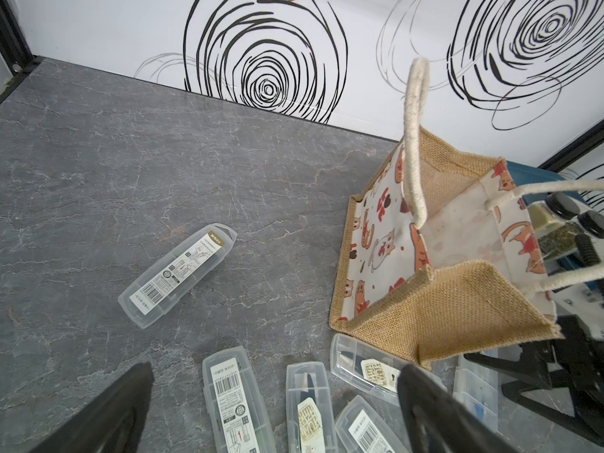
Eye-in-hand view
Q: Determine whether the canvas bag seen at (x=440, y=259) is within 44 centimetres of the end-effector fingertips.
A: Yep.
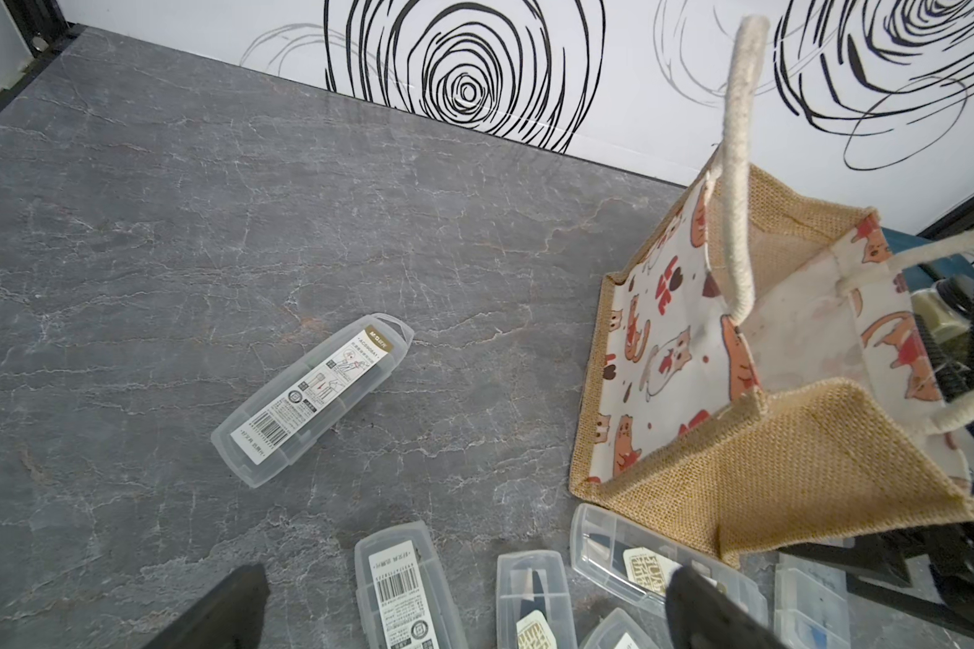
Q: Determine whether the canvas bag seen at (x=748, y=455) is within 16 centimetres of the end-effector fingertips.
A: Nope.
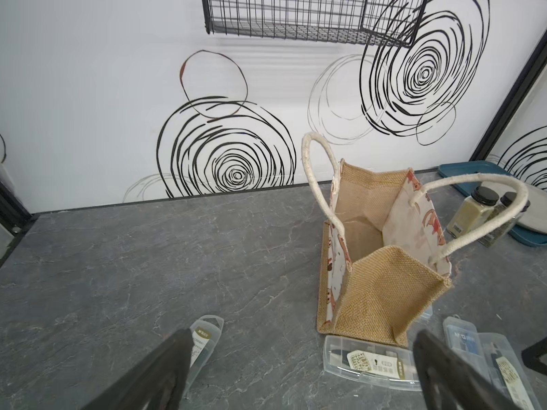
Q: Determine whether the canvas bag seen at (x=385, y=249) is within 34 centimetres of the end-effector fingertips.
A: Yep.
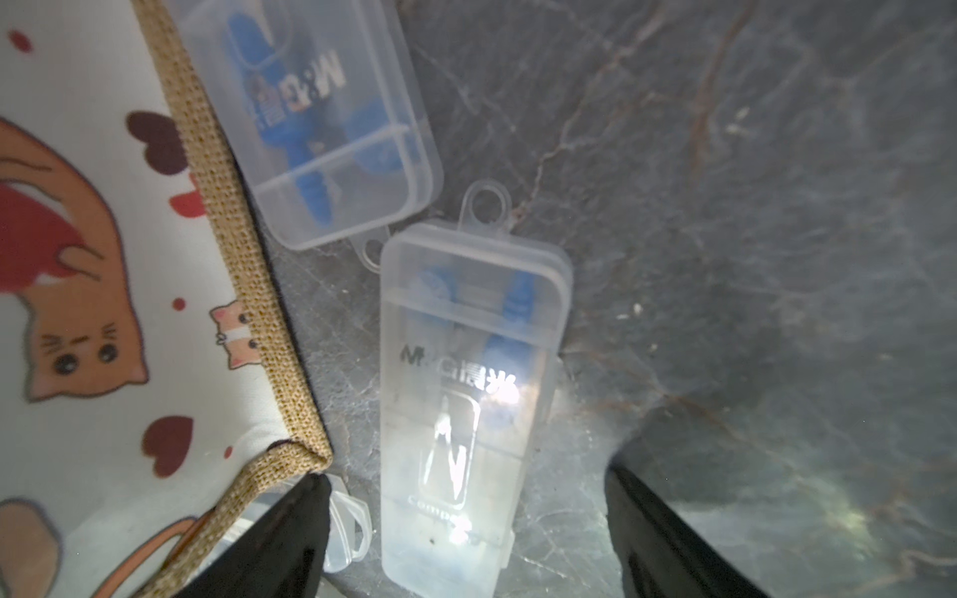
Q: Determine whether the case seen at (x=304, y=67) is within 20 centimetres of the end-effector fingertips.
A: Yep.
